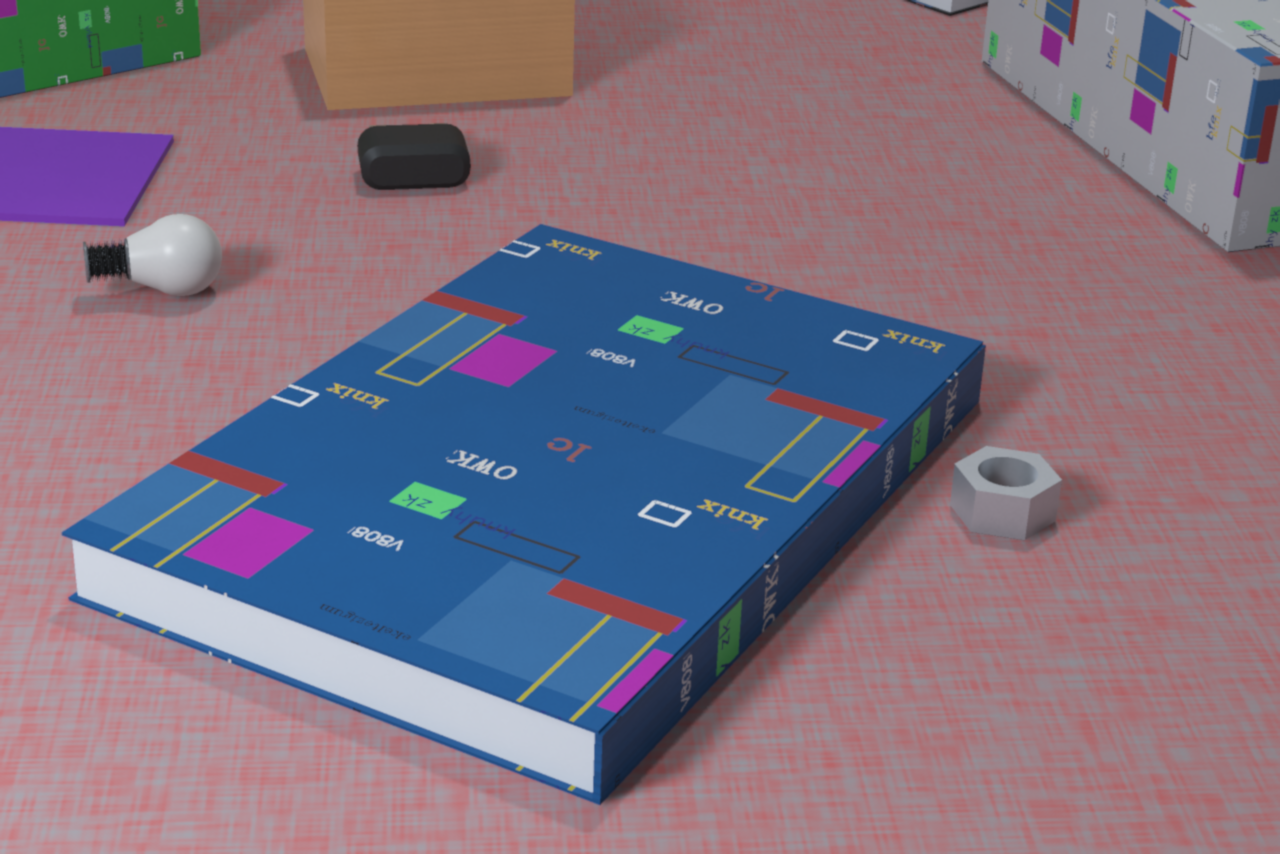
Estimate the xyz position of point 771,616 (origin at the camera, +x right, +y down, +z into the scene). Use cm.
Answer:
(3.4, 4.9, 57.8)

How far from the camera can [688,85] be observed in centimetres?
92.1

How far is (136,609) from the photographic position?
568 millimetres

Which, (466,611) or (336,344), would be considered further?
(336,344)

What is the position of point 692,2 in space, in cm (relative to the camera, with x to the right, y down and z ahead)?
(2.4, -19.1, 101.4)

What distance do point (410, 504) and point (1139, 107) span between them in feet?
1.241

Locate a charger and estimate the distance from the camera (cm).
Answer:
[413, 156], 80.8 cm

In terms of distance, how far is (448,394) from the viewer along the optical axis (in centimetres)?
63.8

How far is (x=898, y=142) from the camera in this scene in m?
0.874

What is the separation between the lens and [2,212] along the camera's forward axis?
30.70 inches

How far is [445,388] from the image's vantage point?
2.104 ft

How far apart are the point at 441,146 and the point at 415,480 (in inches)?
9.61

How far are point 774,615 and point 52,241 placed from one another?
32.0 cm

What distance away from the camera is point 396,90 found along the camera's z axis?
34.89 inches

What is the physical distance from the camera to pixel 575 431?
0.622m

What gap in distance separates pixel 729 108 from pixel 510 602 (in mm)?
398

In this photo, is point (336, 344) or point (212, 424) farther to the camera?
point (336, 344)

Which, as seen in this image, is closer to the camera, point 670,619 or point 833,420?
point 670,619

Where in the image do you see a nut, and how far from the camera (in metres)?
(1005, 492), 0.615 metres
